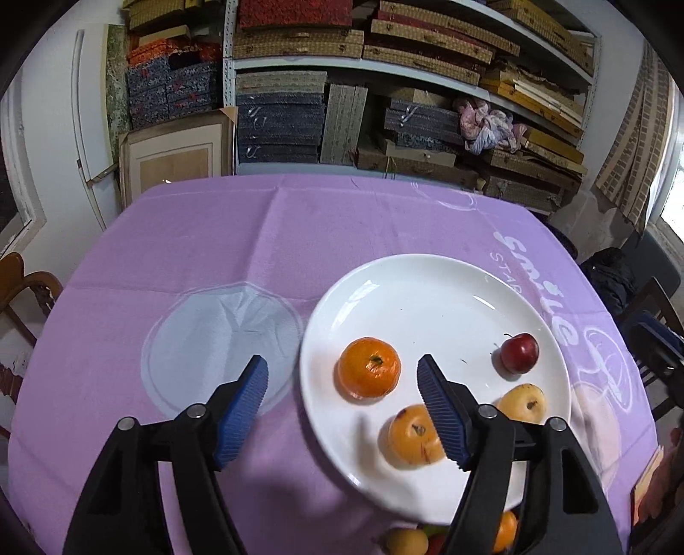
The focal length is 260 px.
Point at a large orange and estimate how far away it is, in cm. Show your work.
Location: (369, 366)
Opposite edges: (340, 355), (397, 383)
Span in the image = sqrt((397 - 340)^2 + (383 - 355)^2) = 64 px
Actual span: about 4.5 cm
Depth = focal length * actual span / span in the image = 260 * 4.5 / 64 = 18.3 cm
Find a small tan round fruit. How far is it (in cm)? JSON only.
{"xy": [523, 403], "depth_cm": 15.4}
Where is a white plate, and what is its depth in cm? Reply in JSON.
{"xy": [443, 307], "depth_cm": 26.6}
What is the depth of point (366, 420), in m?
0.180
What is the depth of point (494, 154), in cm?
92.9
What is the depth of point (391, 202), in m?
0.437
